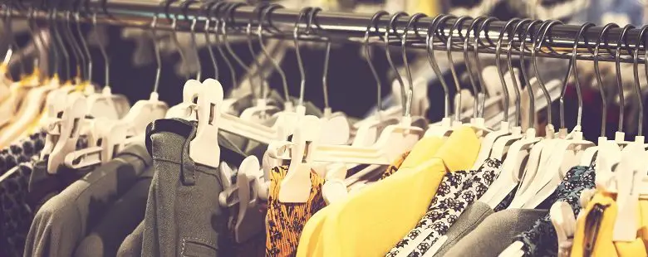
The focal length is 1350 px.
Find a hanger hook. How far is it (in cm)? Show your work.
Position in the image: (599, 76)
Endpoints: (601, 137), (604, 26)
Apparent size = √((604 − 601)² + (137 − 26)²) = 111 px
Actual size ≈ 10.5 cm
Depth = focal length × actual size / apparent size = 1350 × 10.5 / 111 = 127.7 cm
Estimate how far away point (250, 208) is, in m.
1.285
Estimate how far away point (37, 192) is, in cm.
139.5
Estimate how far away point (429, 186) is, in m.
1.240
